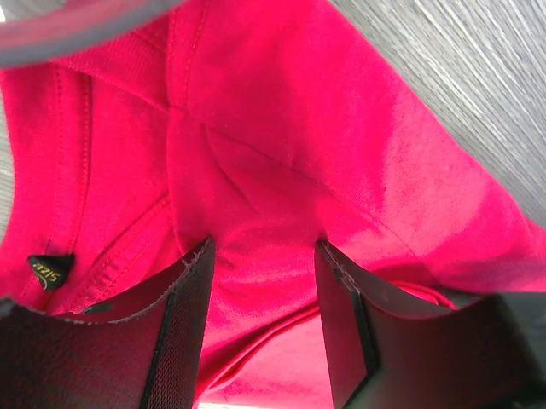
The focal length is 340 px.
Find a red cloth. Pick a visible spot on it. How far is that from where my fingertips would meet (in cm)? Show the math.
Where the fingertips would meet: at (266, 247), depth ≈ 14.9 cm
Red cloth: at (247, 123), depth ≈ 12.6 cm
Forward = object depth − fingertip depth = 12.6 − 14.9 = -2.3 cm
Right of the fingertips ≈ -0.6 cm
Down from the fingertips ≈ -5.0 cm
Total distance = √(forward² + right² + down²) = √((-2.3)² + (-0.6)² + (-5.0)²) = 5.5 cm
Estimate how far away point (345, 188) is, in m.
0.147
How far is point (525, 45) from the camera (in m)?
0.153
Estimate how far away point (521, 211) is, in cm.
20.9
